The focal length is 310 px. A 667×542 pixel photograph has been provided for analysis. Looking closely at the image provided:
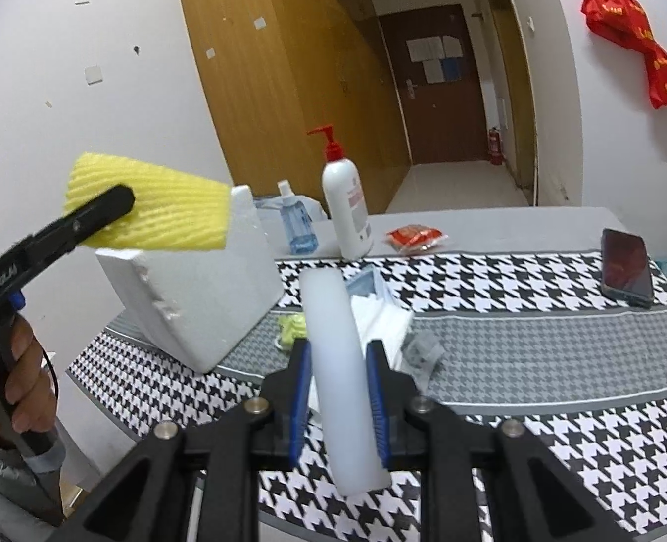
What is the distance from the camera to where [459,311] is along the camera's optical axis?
0.992ft

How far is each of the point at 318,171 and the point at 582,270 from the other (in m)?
1.385

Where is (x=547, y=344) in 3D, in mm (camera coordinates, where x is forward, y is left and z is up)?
(227, -200, -69)

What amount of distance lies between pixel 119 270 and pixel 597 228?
66.4cm

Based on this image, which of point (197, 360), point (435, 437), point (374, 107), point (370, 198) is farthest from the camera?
point (374, 107)

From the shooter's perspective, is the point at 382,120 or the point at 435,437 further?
the point at 382,120

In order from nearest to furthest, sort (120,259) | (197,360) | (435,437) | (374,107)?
(435,437) → (120,259) → (197,360) → (374,107)

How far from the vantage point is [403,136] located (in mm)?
3414

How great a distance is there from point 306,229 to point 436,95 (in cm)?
355.0

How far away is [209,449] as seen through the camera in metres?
0.065

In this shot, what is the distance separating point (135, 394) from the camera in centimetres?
30.7

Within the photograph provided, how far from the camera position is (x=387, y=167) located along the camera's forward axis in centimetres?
269.2

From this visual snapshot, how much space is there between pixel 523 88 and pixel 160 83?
265.2 centimetres

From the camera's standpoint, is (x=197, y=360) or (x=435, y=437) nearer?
(x=435, y=437)

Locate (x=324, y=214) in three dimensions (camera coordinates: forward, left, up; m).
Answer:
(1.585, 0.049, 0.300)

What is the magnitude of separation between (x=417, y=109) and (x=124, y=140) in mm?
3305

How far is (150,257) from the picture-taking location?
9.81 inches

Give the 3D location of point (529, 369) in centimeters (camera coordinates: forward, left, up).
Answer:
(21.5, -17.0, -8.6)

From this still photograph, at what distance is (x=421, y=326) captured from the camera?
304mm

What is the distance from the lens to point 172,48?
1160 mm

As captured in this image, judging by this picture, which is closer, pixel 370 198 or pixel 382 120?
pixel 370 198

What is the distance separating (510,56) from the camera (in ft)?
5.653

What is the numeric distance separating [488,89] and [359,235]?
142.63 inches
